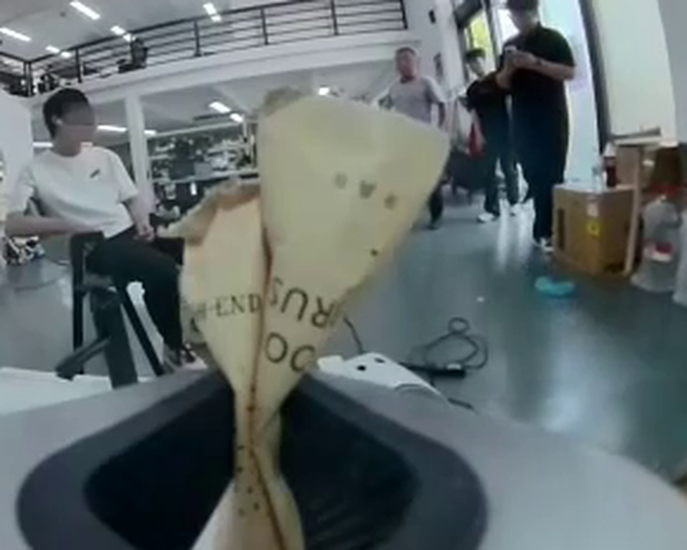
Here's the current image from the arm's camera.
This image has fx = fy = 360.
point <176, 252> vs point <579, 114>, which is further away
My answer is point <579, 114>.
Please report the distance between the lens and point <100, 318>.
Approximately 0.41 meters.
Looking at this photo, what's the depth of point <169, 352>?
Roughly 1.37 meters from the viewpoint.
